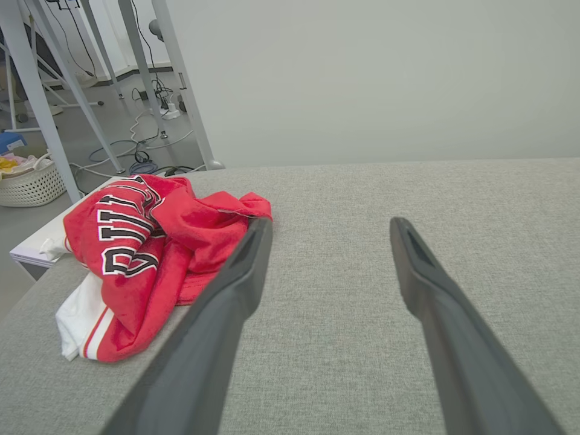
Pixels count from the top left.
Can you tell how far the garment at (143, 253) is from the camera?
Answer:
28.8 cm.
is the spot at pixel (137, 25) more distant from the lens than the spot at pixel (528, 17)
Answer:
Yes.
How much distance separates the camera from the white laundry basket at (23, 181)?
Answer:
110.0 cm.
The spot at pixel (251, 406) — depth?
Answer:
20.6 cm.
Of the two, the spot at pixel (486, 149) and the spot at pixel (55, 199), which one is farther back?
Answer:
The spot at pixel (55, 199).
